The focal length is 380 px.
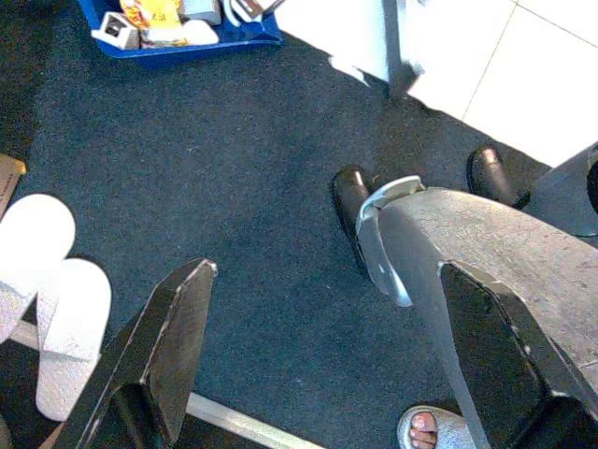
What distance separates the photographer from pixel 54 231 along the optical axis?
0.601 metres

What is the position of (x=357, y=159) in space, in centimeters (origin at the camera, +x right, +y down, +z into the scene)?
(9.5, -10.3, 65.5)

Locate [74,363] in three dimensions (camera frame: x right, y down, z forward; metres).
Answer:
(-0.363, 0.230, 0.600)

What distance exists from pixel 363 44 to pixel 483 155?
0.286 m

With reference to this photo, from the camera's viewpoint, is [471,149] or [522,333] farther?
[471,149]

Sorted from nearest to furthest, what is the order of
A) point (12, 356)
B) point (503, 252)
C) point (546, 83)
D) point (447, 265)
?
point (447, 265) < point (503, 252) < point (12, 356) < point (546, 83)

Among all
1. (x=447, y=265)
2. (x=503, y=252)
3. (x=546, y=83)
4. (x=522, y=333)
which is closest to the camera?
(x=522, y=333)

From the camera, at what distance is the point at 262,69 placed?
63.6 centimetres

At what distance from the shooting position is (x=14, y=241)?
0.593 metres

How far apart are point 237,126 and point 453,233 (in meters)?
0.518

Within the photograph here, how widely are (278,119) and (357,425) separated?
545 millimetres

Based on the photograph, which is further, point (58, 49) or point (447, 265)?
point (58, 49)

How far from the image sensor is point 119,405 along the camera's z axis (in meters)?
0.065

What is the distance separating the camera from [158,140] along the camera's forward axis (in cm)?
62.2

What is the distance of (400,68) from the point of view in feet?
2.135

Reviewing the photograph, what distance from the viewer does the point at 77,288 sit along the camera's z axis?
603 millimetres

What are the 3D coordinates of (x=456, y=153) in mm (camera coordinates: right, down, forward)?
(273, -116, 673)

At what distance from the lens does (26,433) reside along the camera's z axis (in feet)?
1.945

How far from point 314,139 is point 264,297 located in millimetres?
280

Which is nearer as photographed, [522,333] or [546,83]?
[522,333]

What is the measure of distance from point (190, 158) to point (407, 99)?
386mm

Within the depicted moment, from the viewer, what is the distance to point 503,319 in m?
0.077

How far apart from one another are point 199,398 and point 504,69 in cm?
78.4
